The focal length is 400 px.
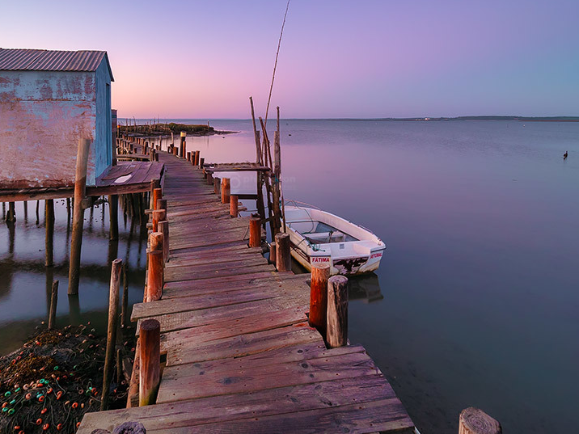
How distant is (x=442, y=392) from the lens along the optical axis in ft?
28.7

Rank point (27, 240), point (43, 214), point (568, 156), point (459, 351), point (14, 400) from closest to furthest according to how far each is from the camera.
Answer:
1. point (14, 400)
2. point (459, 351)
3. point (27, 240)
4. point (43, 214)
5. point (568, 156)

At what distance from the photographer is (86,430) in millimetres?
3445

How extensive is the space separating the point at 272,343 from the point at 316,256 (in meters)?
7.96

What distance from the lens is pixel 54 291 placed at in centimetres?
871

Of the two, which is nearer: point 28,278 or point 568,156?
point 28,278

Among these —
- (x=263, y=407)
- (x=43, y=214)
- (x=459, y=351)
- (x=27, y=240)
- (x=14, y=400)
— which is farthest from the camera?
(x=43, y=214)

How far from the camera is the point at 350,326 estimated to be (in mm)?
11089

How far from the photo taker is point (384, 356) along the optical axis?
386 inches

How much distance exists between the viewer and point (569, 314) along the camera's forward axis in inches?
493

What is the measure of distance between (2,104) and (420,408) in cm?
1314

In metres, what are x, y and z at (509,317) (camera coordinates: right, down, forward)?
(6.14, 2.78, 12.13)

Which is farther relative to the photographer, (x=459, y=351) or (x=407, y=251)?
(x=407, y=251)

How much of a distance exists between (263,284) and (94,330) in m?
5.21

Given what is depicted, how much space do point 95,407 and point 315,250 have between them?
25.8 feet

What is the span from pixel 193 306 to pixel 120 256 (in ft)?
34.4

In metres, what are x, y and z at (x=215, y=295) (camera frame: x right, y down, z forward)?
(-1.15, 1.18, 6.15)

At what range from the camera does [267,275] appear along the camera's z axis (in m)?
6.89

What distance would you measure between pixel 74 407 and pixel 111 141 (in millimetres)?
11143

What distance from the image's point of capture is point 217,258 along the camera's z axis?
7.79 m

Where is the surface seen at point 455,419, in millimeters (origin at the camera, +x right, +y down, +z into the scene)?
(3037, 3712, 8052)

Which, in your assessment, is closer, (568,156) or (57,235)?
(57,235)

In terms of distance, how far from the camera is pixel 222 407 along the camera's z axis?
3.90m
